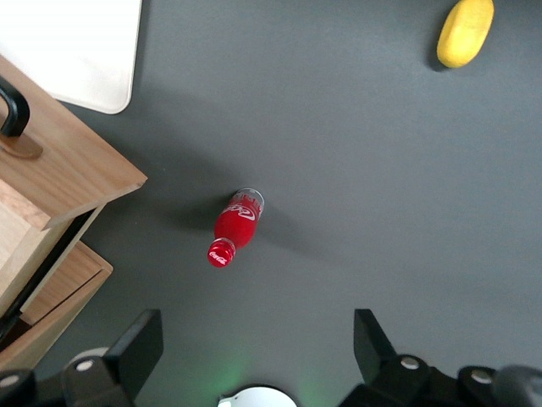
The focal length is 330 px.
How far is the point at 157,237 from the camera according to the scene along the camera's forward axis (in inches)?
22.71

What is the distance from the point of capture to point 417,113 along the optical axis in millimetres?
480

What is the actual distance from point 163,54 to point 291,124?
0.702 ft

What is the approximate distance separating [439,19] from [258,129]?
0.956ft

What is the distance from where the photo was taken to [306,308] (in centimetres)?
60.4

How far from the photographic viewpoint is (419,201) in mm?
523

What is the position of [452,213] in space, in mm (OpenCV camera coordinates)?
(288, 15, 526)

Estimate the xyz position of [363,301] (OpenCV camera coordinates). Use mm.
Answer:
(161, 177, 591)

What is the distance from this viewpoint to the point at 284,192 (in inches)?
20.99

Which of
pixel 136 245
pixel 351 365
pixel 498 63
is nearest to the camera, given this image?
pixel 498 63

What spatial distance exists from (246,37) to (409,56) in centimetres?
23.3

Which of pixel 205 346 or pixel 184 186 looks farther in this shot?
pixel 205 346

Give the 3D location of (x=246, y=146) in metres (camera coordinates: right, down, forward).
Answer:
(-0.044, -0.090, 0.513)

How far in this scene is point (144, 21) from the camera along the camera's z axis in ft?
1.524

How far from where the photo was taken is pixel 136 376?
0.390 ft

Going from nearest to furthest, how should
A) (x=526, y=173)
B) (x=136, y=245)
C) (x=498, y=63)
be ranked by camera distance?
(x=498, y=63) → (x=526, y=173) → (x=136, y=245)

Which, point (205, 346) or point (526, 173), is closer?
point (526, 173)

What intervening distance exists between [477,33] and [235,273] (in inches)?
19.80

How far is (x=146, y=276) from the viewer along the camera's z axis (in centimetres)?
60.5

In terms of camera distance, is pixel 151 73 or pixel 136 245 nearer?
pixel 151 73

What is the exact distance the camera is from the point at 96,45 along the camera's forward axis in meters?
0.477

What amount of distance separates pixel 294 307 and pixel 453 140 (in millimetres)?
388

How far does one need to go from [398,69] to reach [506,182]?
24.7cm
